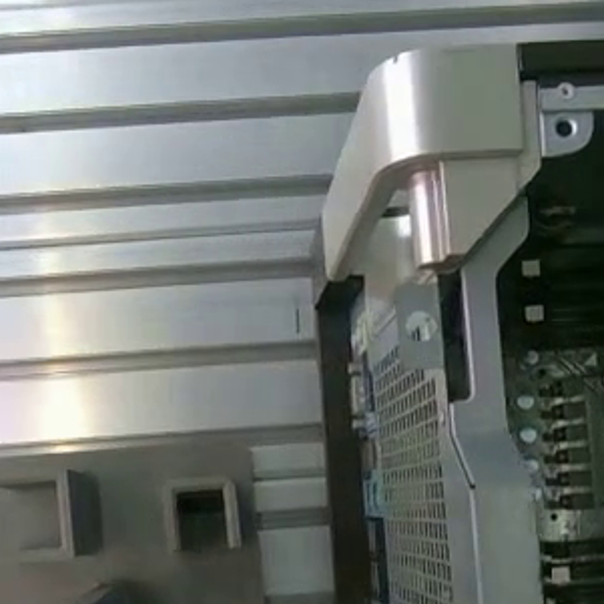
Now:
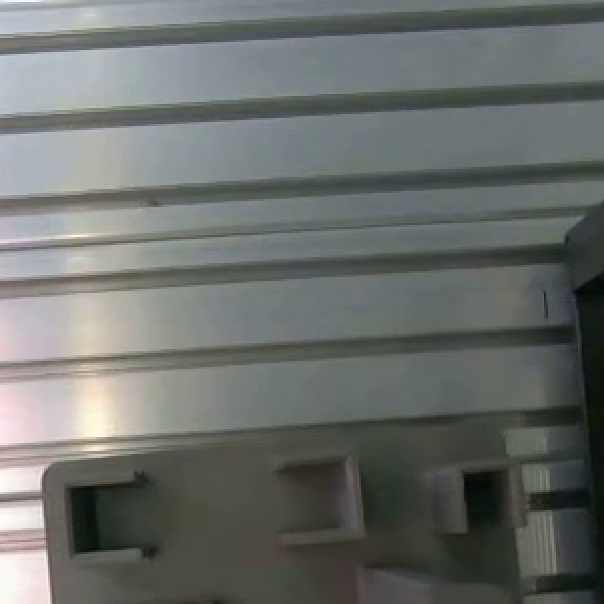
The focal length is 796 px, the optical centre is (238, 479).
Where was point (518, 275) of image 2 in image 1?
[270, 289]
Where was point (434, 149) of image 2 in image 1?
[185, 162]
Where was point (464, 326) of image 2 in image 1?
[213, 341]
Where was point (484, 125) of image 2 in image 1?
[237, 138]
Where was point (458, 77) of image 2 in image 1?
[211, 89]
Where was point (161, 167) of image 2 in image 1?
out of view
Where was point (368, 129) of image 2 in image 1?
[118, 143]
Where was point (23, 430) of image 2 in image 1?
out of view
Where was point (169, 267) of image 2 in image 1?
out of view
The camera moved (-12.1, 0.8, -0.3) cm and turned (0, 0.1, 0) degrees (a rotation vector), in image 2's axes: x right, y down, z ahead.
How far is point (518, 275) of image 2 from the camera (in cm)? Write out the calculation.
Match in image 1: (270, 289)
Lens distortion: small
Corrected for the turn = (270, 289) rotated by (0, -0.1, 0) degrees = (269, 289)
Parallax in x = 269 - 518 = -249 px
Pixels from centre = 269 - 238 = 31 px
Depth = (focal length * move right - pixels from centre * move ahead) / parallax = (796 * (-12.1) - 31 * (-0.3)) / (-249) = (-9631.6 - (-9.3)) / (-249) = -9622.3 / (-249) = 38.6 cm
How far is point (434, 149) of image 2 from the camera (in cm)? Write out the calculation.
Match in image 1: (185, 162)
Lens distortion: small
Corrected for the turn = (185, 162) rotated by (0, -0.1, 0) degrees = (184, 162)
Parallax in x = 184 - 434 = -250 px
Pixels from centre = 184 - 238 = -54 px
Depth = (focal length * move right - pixels from centre * move ahead) / parallax = (796 * (-12.1) - (-54) * (-0.3)) / (-250) = (-9631.6 - 16.2) / (-250) = -9647.8 / (-250) = 38.6 cm
